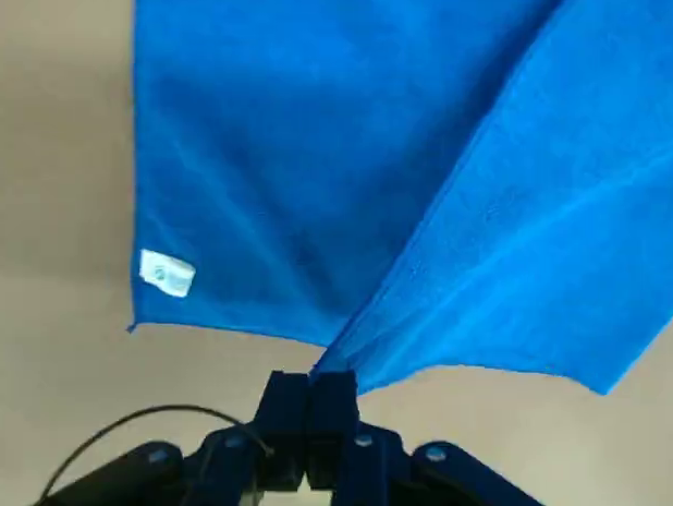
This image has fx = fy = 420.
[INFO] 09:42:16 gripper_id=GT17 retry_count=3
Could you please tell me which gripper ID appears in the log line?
GT17
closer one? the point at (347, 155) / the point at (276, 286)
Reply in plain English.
Closer: the point at (347, 155)
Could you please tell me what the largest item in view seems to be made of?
It seems to be made of a soft fabric, possibly microfibre.
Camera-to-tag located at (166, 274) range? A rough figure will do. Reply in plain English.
Around 26 centimetres.
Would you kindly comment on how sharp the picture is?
Slightly soft and a little blurry.
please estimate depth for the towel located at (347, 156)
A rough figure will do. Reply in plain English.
24 centimetres, roughly.
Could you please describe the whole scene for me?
A black gripper at the bottom of the view has its jaws closed at the lower edge of a blue cloth, which is partly folded over diagonally. The cloth has a small white tag near its lower left corner, and the background is a plain beige surface. A thin dark cable curves in from the lower left.
